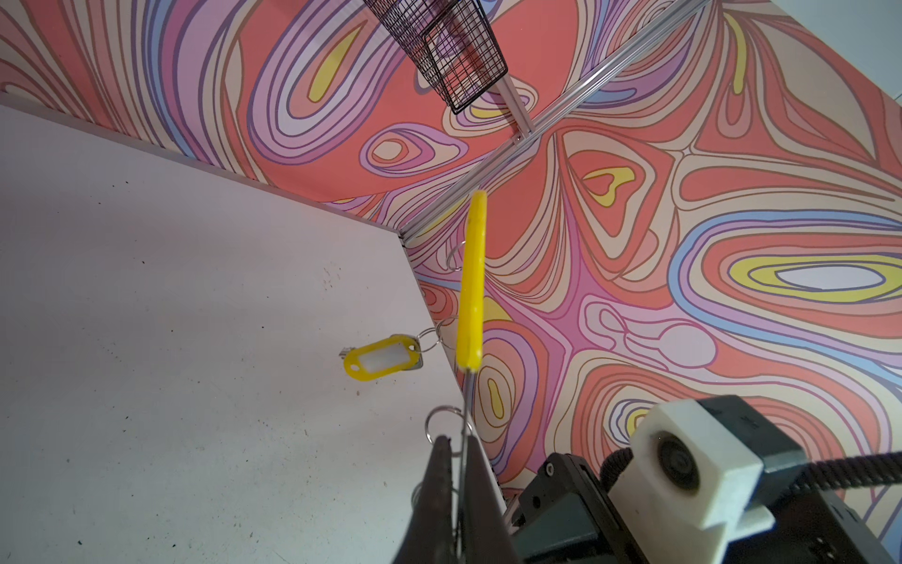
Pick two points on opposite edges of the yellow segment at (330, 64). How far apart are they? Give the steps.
True span ≈ 11.7 cm
Opposite edges: (311, 101), (347, 34)
Span in pixels = sqrt((347 - 311)^2 + (101 - 34)^2) = 76 px
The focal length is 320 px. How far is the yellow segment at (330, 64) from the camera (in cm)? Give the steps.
Depth = focal length * true span / span in pixels = 320 * 11.7 / 76 = 49.3 cm
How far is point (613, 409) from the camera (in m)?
0.687
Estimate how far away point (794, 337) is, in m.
0.557
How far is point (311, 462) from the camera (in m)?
0.418
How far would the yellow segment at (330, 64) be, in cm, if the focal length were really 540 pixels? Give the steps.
Depth = focal length * true span / span in pixels = 540 * 11.7 / 76 = 83.1 cm
